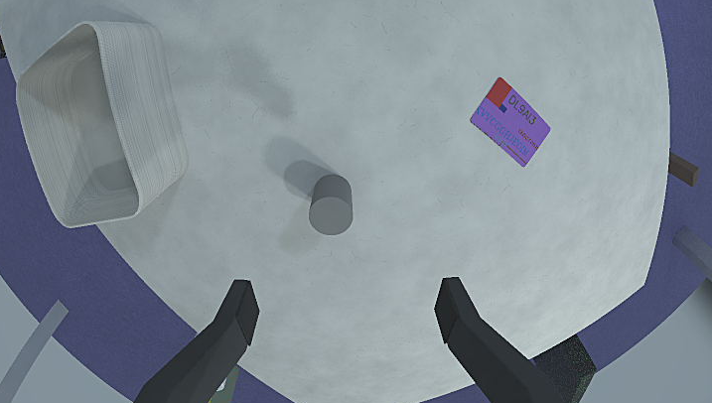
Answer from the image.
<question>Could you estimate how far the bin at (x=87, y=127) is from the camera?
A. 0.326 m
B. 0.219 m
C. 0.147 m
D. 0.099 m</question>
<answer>B</answer>
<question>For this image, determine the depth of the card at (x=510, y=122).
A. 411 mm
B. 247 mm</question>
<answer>B</answer>
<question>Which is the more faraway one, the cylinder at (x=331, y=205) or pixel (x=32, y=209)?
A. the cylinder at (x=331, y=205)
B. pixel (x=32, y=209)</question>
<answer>B</answer>
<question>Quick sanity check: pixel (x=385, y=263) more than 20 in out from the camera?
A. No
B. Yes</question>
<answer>A</answer>
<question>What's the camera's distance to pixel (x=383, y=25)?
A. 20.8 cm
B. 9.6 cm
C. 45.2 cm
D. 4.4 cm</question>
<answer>A</answer>
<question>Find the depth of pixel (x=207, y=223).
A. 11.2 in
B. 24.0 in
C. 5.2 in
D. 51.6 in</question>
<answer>A</answer>
